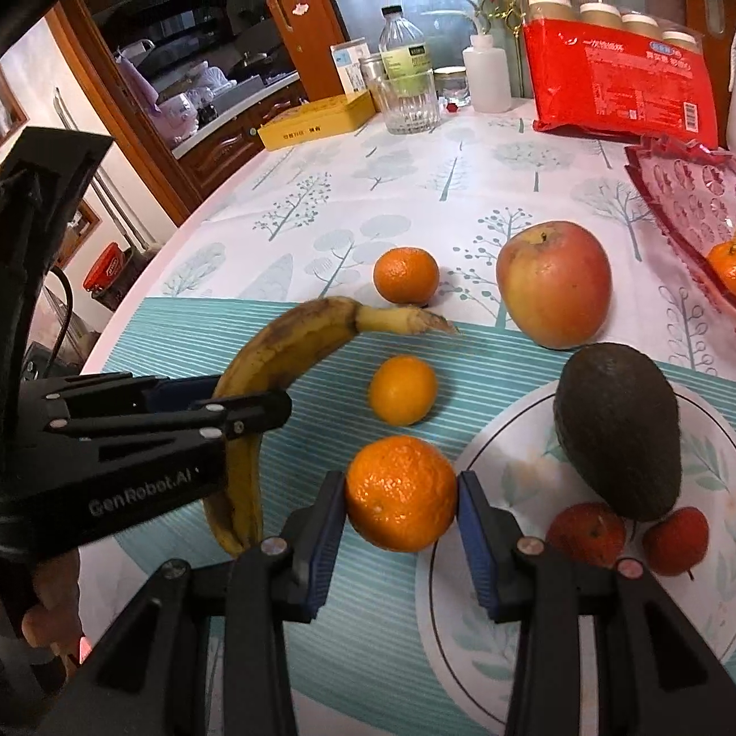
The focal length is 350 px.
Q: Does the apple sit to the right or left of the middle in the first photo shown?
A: right
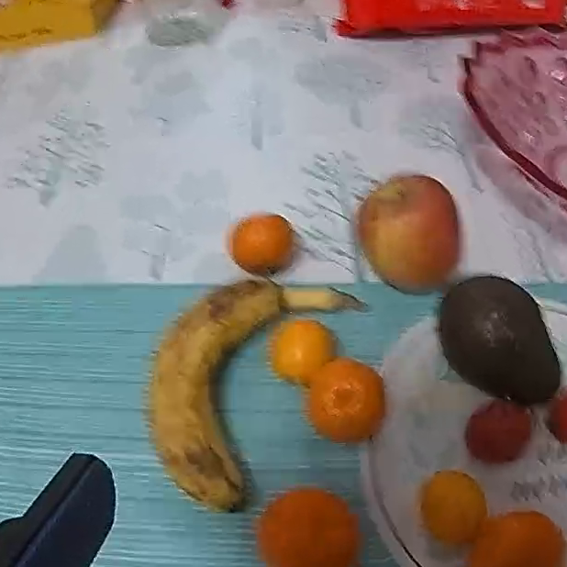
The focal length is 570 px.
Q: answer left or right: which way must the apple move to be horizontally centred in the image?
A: left
